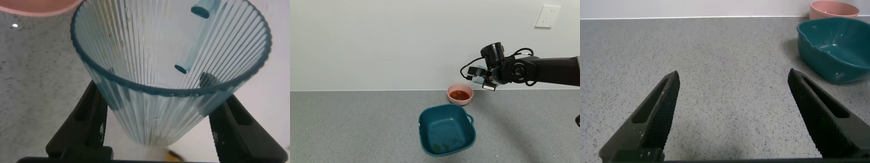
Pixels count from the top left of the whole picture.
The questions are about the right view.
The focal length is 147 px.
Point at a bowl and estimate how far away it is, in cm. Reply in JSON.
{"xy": [833, 9], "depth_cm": 53.9}
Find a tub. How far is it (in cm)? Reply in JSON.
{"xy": [836, 47], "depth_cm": 43.6}
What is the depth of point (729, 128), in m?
0.260
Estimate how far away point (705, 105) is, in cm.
29.5
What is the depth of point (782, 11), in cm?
59.9
